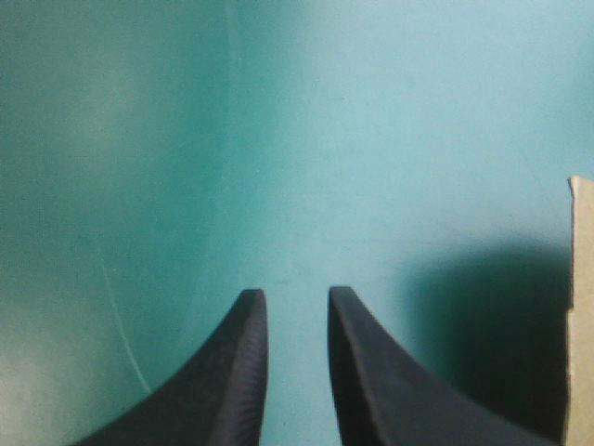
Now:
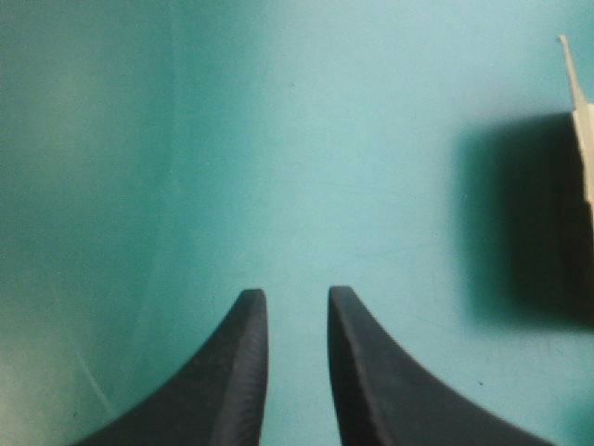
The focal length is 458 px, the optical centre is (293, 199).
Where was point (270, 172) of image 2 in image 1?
[318, 182]
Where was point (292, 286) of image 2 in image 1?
hidden
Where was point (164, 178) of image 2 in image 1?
[216, 184]
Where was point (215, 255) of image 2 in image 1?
[262, 261]
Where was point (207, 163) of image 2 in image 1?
[257, 171]
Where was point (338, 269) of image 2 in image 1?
[382, 283]
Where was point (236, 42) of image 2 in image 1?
[289, 54]
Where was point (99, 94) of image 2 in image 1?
[158, 100]
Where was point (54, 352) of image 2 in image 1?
[106, 346]
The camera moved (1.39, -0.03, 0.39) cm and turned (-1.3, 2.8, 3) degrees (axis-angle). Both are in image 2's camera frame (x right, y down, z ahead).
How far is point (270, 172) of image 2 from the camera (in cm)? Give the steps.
Match in image 1: (318, 182)
Lens distortion: small
Corrected for the turn = (318, 182) rotated by (1.3, -2.8, -3) degrees = (294, 171)
Shift in x = 294 - 270 = 24 px
Pixels from centre = 294 - 293 = 1 px
Depth = (focal length × move right - pixels from centre × move ahead) / shift = (458 × 1.39 - 1 × 0.39) / 24 = (636.62 - 0.39) / 24 = 636.23 / 24 = 26.5 cm
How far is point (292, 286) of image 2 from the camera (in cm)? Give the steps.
Match in image 1: hidden, so can't triangulate
Depth by eye ≈ 24.3 cm
